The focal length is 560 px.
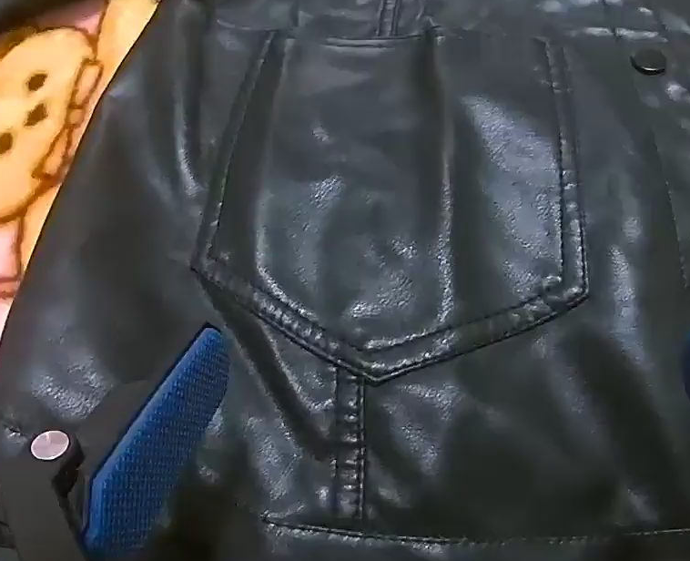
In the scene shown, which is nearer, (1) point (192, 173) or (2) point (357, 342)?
(2) point (357, 342)

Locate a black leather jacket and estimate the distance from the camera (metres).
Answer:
(454, 105), 0.197 metres

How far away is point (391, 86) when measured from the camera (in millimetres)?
206

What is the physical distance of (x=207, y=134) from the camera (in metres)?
0.201

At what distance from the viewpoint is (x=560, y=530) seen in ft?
0.451

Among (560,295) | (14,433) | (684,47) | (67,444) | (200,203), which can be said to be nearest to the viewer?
(67,444)

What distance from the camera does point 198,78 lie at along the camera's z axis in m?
0.214

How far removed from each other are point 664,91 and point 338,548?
21.0cm

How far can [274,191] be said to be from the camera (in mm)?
188

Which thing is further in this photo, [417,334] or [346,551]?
[417,334]

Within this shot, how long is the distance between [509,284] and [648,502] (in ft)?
0.264

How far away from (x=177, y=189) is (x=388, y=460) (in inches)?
4.45

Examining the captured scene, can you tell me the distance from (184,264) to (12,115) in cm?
14.6

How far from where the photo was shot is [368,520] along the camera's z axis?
14.2 centimetres

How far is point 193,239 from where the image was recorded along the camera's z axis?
0.182 metres

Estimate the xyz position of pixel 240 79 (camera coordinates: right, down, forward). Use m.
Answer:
(-0.044, -0.079, 0.215)

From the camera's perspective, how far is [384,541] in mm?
139

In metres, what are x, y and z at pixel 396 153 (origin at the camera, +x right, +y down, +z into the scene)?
(0.018, -0.044, 0.190)
